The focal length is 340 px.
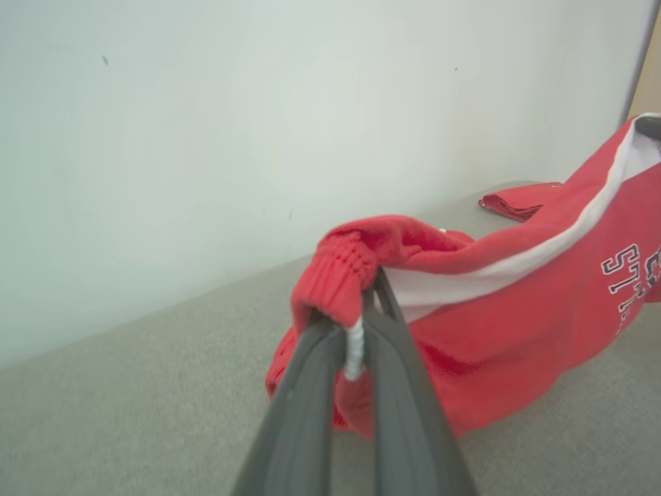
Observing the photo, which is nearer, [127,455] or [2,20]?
[127,455]

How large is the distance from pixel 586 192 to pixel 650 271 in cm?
9.9

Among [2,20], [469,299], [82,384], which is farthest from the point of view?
[2,20]

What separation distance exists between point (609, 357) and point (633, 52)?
123.3 centimetres

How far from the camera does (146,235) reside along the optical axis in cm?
48.7

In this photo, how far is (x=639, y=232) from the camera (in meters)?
0.205

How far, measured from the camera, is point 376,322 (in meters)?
0.079

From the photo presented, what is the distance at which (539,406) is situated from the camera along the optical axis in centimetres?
23.3

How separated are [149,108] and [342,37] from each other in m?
0.304

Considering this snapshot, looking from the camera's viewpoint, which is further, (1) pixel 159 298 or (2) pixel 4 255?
(1) pixel 159 298

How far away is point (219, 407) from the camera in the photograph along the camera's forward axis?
0.815 feet

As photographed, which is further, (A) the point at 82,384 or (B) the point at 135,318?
(B) the point at 135,318

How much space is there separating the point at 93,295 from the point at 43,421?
0.843ft

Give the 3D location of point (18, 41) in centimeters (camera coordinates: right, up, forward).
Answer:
(-32.8, 21.8, 35.5)

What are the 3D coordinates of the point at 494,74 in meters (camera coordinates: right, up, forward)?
(0.359, 0.380, 0.712)

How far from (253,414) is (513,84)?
33.92 inches

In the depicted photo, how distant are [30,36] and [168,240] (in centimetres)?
27.1

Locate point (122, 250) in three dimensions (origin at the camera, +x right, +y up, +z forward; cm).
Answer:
(-28.9, -0.3, 47.7)

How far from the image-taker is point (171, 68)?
0.432 metres

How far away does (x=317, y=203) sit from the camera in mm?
610

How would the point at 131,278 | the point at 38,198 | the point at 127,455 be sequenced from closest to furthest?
the point at 127,455 < the point at 38,198 < the point at 131,278

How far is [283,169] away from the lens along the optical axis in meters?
0.555

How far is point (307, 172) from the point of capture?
57.8 cm
